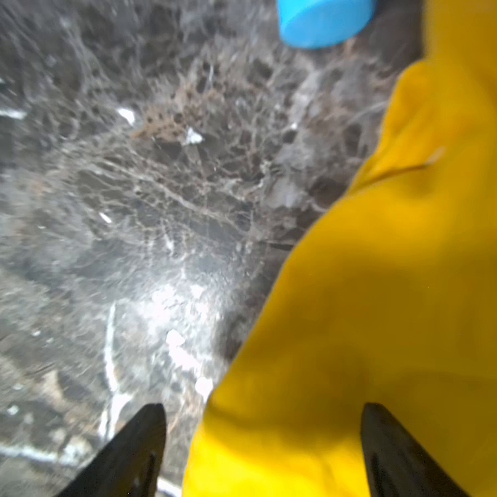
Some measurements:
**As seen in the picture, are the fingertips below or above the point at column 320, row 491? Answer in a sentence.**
The fingertips appear above the point at column 320, row 491 in the picture.

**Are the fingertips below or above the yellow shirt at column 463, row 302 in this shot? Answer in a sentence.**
The fingertips appear below the yellow shirt at column 463, row 302 in the shot.

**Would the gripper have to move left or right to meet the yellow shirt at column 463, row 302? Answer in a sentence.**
With the gripper as reference, the yellow shirt at column 463, row 302 sits to the right.

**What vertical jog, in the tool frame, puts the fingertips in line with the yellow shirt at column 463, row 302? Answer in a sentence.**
In the gripper's own frame, the vertical correction needed to align with the yellow shirt at column 463, row 302 is 3.5 cm up.

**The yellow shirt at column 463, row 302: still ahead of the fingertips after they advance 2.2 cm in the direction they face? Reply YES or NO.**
NO

